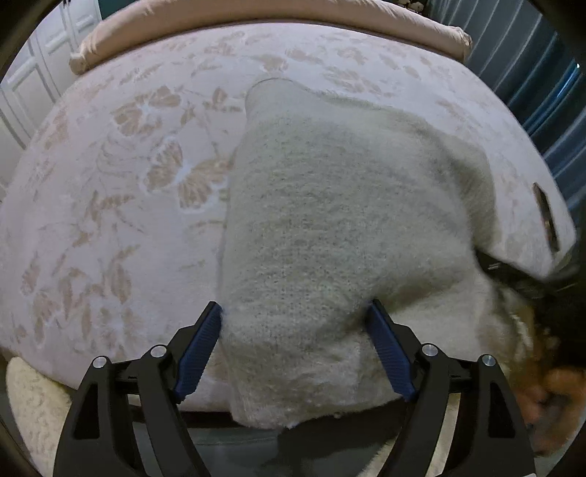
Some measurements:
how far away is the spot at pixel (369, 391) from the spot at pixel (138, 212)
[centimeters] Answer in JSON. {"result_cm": 24.2}
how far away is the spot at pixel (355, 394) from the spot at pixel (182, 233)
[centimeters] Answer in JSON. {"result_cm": 18.0}
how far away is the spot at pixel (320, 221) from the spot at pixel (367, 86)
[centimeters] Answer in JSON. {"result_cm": 33.9}
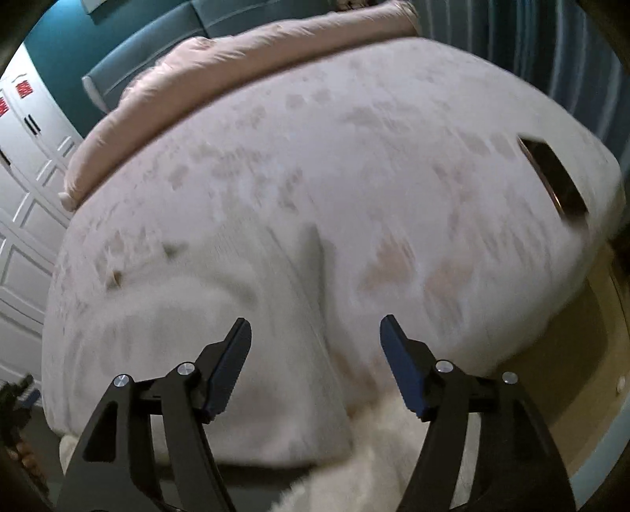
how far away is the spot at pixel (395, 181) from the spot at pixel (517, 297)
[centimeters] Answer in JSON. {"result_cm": 19.8}
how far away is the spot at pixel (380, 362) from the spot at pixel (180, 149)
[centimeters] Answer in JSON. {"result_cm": 62.8}
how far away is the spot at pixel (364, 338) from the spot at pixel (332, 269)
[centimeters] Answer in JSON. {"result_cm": 7.7}
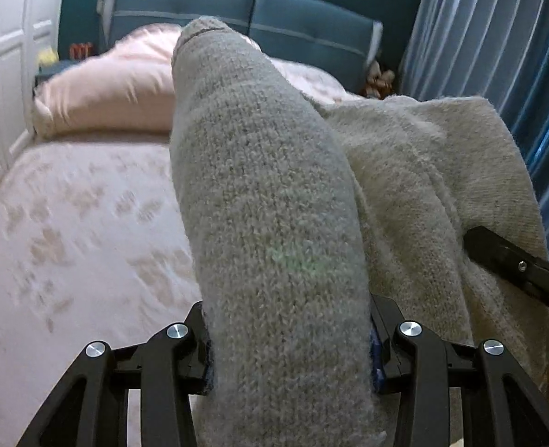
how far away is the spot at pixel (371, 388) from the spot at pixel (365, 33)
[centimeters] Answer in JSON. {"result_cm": 224.9}
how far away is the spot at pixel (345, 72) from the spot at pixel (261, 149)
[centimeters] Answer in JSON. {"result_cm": 207.5}
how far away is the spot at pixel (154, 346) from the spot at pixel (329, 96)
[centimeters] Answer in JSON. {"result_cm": 118.1}
